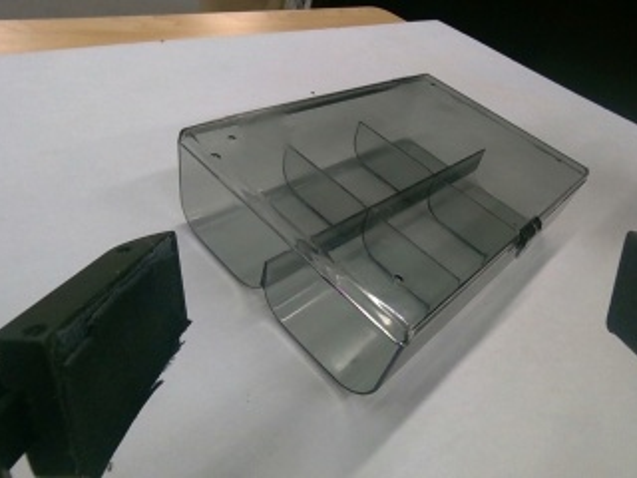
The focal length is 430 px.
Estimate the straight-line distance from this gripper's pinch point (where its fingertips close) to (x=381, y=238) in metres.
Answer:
0.112

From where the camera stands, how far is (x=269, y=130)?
212mm

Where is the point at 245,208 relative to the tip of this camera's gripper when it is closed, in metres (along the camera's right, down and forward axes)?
(-0.045, -0.019, 0.049)

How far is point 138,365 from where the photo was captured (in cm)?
8.0

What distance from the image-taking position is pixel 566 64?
83.2 centimetres

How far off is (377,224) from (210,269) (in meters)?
0.084

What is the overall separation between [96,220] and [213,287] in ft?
0.211

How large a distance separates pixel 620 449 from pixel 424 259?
0.379 feet

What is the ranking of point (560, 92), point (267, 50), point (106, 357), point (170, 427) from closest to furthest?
1. point (106, 357)
2. point (170, 427)
3. point (267, 50)
4. point (560, 92)

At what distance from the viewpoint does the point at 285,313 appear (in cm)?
17.4

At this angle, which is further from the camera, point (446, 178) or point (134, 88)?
point (134, 88)

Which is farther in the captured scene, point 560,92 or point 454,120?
point 560,92

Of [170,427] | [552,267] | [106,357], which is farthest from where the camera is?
[552,267]

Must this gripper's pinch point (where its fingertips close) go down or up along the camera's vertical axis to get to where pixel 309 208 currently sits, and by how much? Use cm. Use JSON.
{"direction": "up", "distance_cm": 2.4}

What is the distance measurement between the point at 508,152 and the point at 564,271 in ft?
0.262

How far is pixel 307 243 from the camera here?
0.147 metres

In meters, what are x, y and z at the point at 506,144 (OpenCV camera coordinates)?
(0.117, -0.059, 0.260)

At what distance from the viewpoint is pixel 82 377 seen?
6.5 centimetres

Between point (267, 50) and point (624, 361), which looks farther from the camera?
point (267, 50)

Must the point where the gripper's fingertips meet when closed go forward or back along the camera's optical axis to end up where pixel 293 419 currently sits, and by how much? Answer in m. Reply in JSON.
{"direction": "forward", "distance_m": 0.040}

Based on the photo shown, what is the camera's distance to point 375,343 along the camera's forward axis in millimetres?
145

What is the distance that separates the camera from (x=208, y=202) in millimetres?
181

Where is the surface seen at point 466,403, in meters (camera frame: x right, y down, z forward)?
(0.060, 0.066, 0.169)

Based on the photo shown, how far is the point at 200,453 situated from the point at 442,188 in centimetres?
18.8

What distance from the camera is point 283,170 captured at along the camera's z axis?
0.235 m

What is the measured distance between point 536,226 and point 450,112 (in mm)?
120

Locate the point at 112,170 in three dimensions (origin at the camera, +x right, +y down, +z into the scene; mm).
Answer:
(-104, -35, 227)
